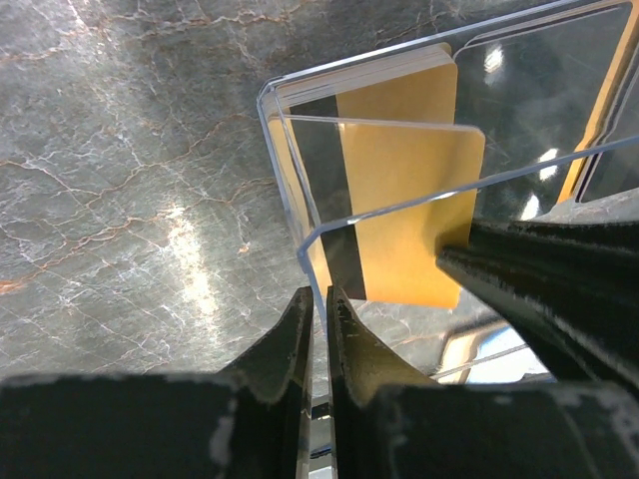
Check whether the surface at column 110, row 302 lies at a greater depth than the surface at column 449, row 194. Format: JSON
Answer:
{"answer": true}
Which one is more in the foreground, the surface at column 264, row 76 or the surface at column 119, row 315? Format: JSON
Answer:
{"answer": "surface at column 264, row 76"}
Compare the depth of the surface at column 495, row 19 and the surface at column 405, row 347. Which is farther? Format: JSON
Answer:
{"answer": "surface at column 405, row 347"}
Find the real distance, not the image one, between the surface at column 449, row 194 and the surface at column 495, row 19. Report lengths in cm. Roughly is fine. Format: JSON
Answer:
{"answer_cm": 6}
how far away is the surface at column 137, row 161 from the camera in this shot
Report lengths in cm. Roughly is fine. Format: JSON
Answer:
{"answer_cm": 13}
